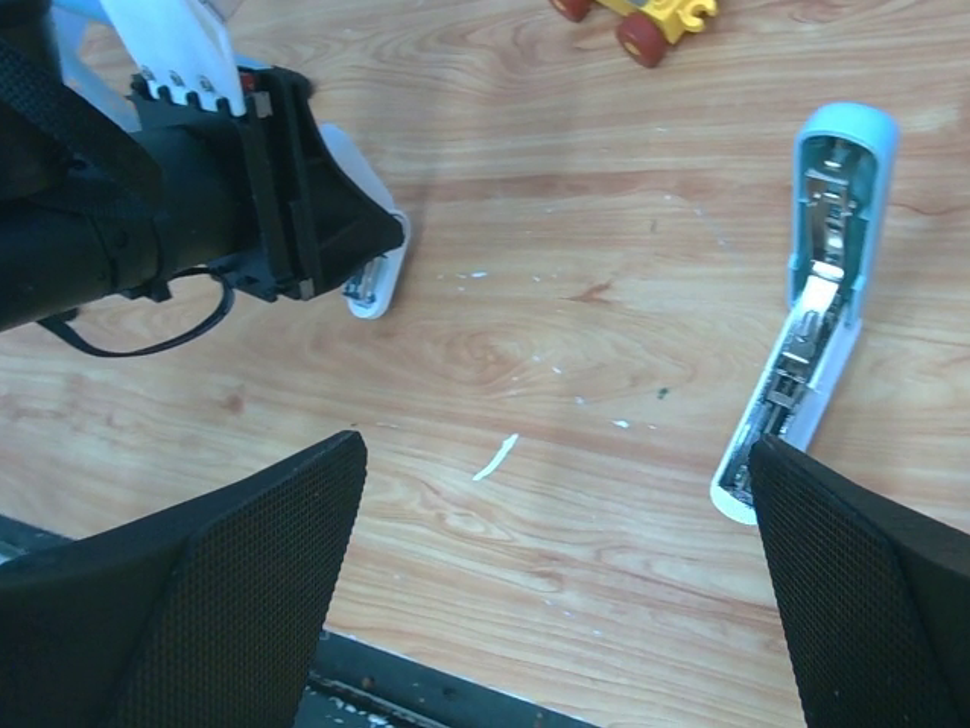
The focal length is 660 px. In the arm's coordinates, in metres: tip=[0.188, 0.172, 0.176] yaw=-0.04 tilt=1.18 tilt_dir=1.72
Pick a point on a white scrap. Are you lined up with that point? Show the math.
White scrap: at (497, 456)
Going straight down, the gripper lands at: (714, 494)
Gap right in the picture ≈ -0.116 m
Gap up in the picture ≈ 0.022 m
Picture right, in the arm's axes = (cos(yaw), sin(yaw)) = (cos(-0.04), sin(-0.04)) = (0.999, -0.040)
Picture up, in the arm's axes = (-sin(yaw), cos(yaw)) = (0.040, 0.999)
Move = gap right × picture right + gap up × picture up = -0.116 × (0.999, -0.040) + 0.022 × (0.040, 0.999) = (-0.115, 0.027) m
Target = tip + move = (0.188, 0.172) + (-0.115, 0.027) = (0.073, 0.199) m
Distance to move = √((-0.115)² + 0.027²) = 0.118 m
Lined up (within 0.02 m)? 0.118 ≥ 0.02, so no
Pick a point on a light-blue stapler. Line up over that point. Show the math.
Light-blue stapler: at (809, 319)
Going straight down, the gripper lands at: (714, 494)
Gap right in the picture ≈ 0.047 m
Gap up in the picture ≈ 0.064 m
Picture right, in the arm's axes = (cos(yaw), sin(yaw)) = (cos(-0.04), sin(-0.04)) = (0.999, -0.040)
Picture up, in the arm's axes = (-sin(yaw), cos(yaw)) = (0.040, 0.999)
Move = gap right × picture right + gap up × picture up = 0.047 × (0.999, -0.040) + 0.064 × (0.040, 0.999) = (0.050, 0.062) m
Target = tip + move = (0.188, 0.172) + (0.050, 0.062) = (0.238, 0.234) m
Distance to move = √(0.050² + 0.062²) = 0.080 m
Lined up already (within 0.02 m)? 0.080 ≥ 0.02, so no
